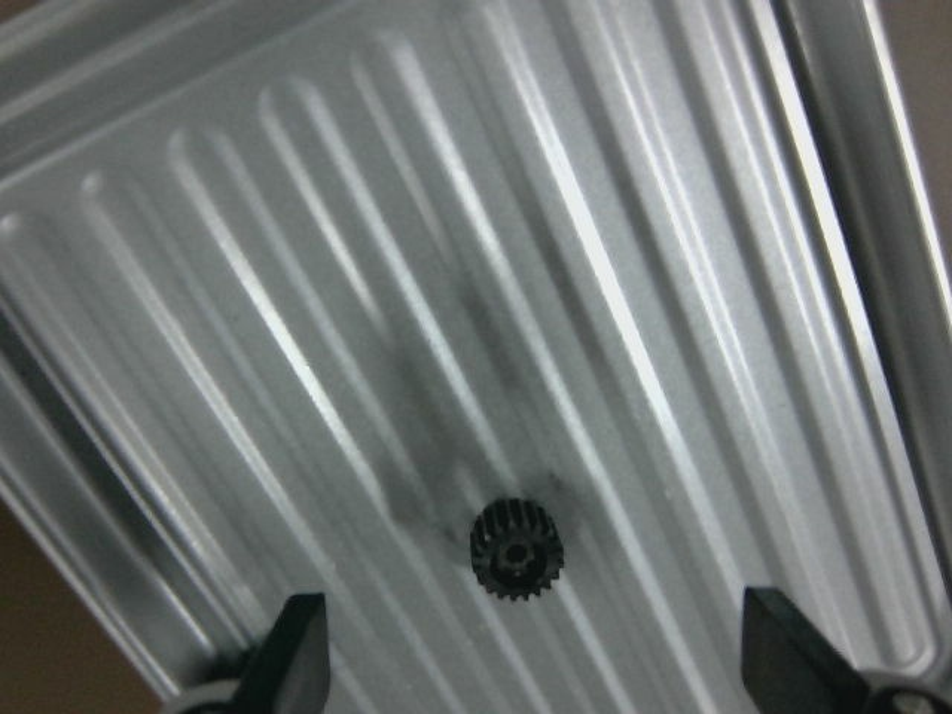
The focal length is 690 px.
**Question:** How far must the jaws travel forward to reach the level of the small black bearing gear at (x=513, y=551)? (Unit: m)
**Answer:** 0.007 meters

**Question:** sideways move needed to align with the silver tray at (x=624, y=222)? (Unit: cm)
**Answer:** right by 2.0 centimeters

